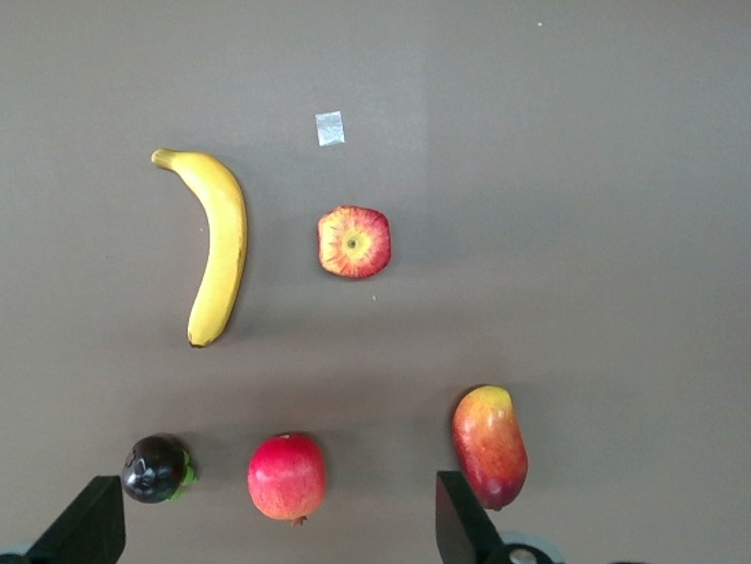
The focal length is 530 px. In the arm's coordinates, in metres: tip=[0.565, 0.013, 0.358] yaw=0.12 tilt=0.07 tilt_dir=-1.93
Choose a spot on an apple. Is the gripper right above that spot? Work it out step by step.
Apple: pixel (354, 242)
Where the gripper would land: (317, 293)
Offset right in the image ≈ 0.035 m
Offset up in the image ≈ 0.054 m
Image right, in the arm's axes = (cos(yaw), sin(yaw)) = (cos(0.12), sin(0.12)) = (0.993, 0.120)
Image up, in the arm's axes = (-sin(yaw), cos(yaw)) = (-0.120, 0.993)
Move = offset right × image right + offset up × image up = 0.035 × (0.993, 0.120) + 0.054 × (-0.120, 0.993) = (0.028, 0.058) m
Goal = tip + move = (0.565, 0.013) + (0.028, 0.058) = (0.593, 0.071) m
Distance to move = √(0.028² + 0.058²) = 0.064 m
Lined up (within 0.02 m)? 0.064 ≥ 0.02, so no
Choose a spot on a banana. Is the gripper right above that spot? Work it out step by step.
Banana: pixel (214, 244)
Where the gripper would land: (317, 293)
Offset right in the image ≈ -0.092 m
Offset up in the image ≈ 0.052 m
Image right, in the arm's axes = (cos(yaw), sin(yaw)) = (cos(0.12), sin(0.12)) = (0.993, 0.120)
Image up, in the arm's axes = (-sin(yaw), cos(yaw)) = (-0.120, 0.993)
Move = offset right × image right + offset up × image up = -0.092 × (0.993, 0.120) + 0.052 × (-0.120, 0.993) = (-0.098, 0.041) m
Goal = tip + move = (0.565, 0.013) + (-0.098, 0.041) = (0.467, 0.054) m
Distance to move = √((-0.098)² + 0.041²) = 0.106 m
Lined up (within 0.02 m)? 0.106 ≥ 0.02, so no
